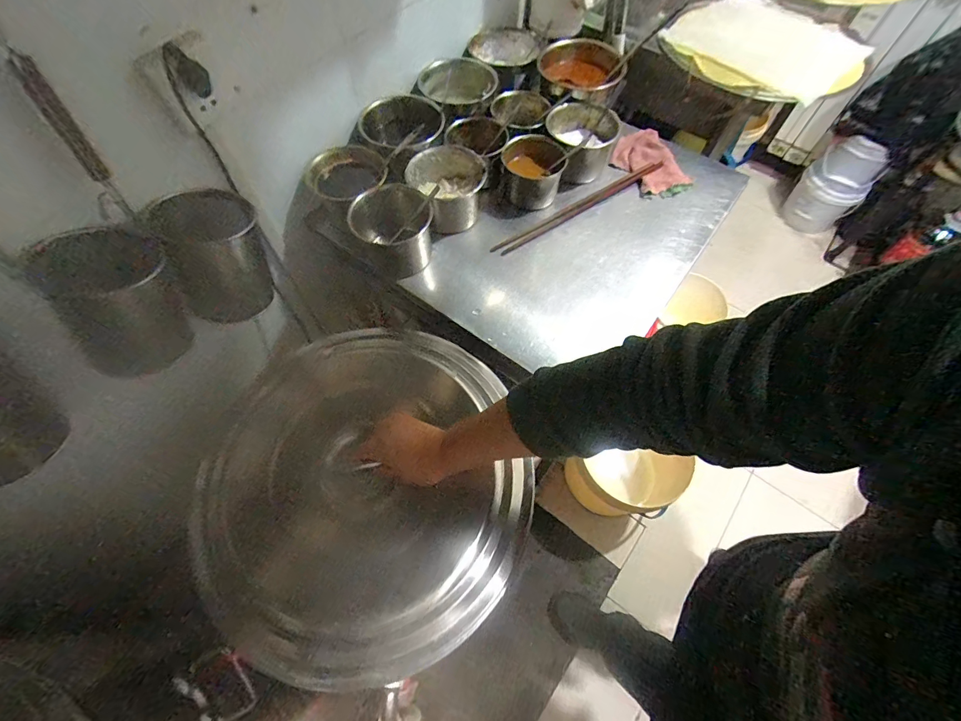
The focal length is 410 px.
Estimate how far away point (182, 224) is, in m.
0.504
